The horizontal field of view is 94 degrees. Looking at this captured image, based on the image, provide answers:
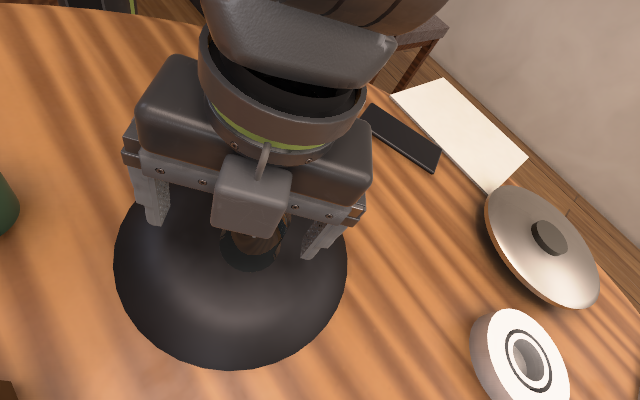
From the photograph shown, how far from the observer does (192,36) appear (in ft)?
1.465

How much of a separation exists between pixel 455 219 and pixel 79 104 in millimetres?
484

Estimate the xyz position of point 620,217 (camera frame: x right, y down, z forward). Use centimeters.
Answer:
(205.3, 12.0, 206.4)

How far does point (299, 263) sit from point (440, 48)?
2.724 meters

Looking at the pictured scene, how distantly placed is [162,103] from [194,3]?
81.08 inches

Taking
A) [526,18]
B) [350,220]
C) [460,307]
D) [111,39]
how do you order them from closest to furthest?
[350,220] < [460,307] < [111,39] < [526,18]

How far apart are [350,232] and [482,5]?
254.9 centimetres

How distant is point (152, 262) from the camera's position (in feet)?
0.816

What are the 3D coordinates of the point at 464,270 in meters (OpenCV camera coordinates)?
(0.186, 0.091, 0.389)

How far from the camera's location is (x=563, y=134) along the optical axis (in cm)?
210.9

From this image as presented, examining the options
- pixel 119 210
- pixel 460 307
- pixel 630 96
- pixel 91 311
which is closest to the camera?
pixel 91 311

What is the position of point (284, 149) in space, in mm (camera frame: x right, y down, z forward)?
(-15, -21, 124)

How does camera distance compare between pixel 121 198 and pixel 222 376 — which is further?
pixel 121 198

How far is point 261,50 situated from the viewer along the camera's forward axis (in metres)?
0.098

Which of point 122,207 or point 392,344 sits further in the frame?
point 392,344

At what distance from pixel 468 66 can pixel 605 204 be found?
1380 mm

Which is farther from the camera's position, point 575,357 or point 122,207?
point 575,357

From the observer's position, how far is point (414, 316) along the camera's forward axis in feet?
1.077

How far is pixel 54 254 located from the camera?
0.800 ft

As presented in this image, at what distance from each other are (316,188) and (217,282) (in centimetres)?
15.4

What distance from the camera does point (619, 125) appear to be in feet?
6.200

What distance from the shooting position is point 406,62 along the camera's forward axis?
7.639ft

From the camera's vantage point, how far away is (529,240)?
41.4 centimetres
